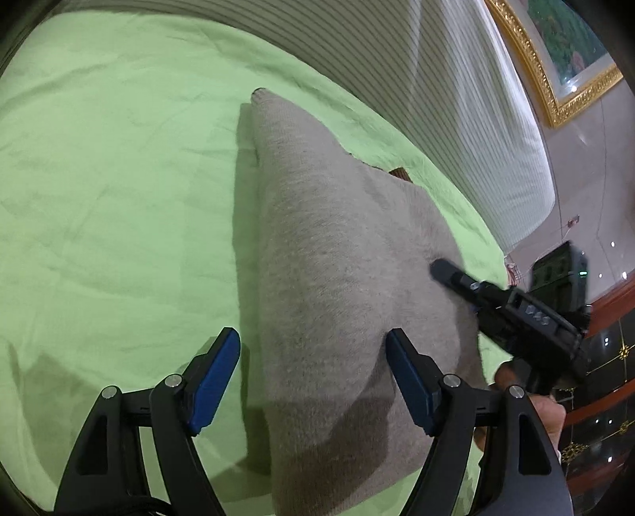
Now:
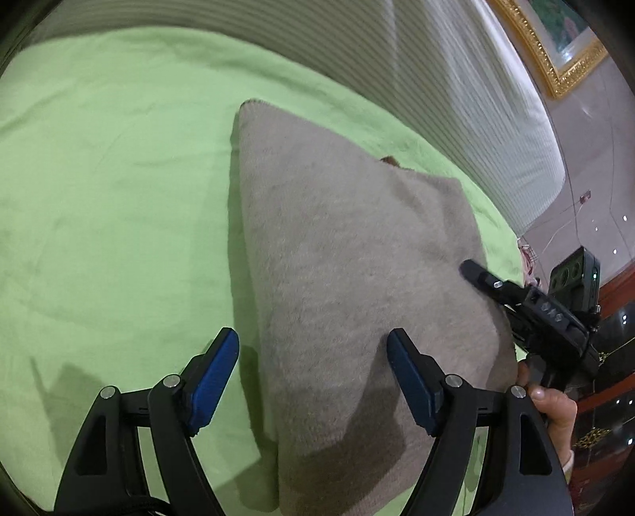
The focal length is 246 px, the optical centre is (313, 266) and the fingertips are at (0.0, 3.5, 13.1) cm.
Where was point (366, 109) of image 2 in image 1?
[383, 128]
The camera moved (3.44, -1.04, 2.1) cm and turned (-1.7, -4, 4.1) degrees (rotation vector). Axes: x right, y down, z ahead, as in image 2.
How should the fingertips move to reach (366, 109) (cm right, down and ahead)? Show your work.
In image 1: (383, 128)
Lens distortion: noticeable, but triangulation still works here
With the camera's turn undone = (383, 128) rotated by (1.7, 4, -4.1) degrees = (393, 110)
Parallax in x = 393 − 366 = 27 px
Pixels from centre = 393 − 313 = 80 px
Depth = (focal length × move right − pixels from centre × move ahead) / parallax = (246 × 3.44 − 80 × 2.1) / 27 = (846.24 − 168) / 27 = 678.24 / 27 = 25.1 cm
Right of the camera ≈ 6.4 cm
Down from the camera ≈ -19.2 cm
From the fingertips = (right, down, depth) − fingertips = (6.4, -19.2, 25.1) − (0.0, 3.5, 13.1) = (6.4, -22.7, 12.0) cm
Between the fingers? no
